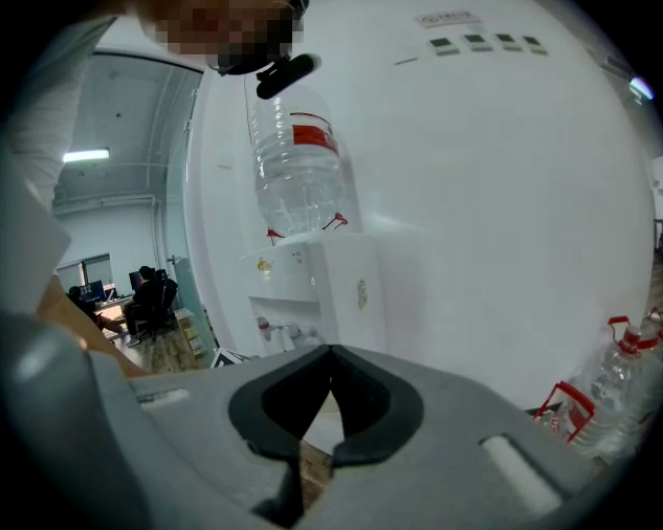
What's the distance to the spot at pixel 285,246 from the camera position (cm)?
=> 27.1
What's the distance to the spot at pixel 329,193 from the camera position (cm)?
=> 34.5
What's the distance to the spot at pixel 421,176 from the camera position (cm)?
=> 36.8
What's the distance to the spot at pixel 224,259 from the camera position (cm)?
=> 75.3
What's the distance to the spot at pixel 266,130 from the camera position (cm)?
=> 31.0
